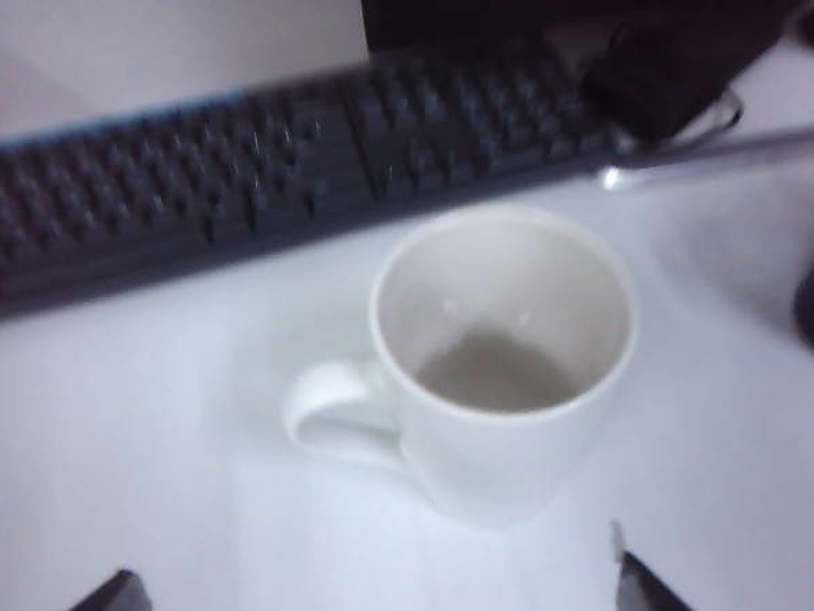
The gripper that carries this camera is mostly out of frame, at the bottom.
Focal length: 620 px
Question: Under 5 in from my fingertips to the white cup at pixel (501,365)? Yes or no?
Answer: no

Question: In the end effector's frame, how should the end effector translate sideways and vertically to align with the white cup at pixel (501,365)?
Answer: 1.5 in to the right, 2.8 in down

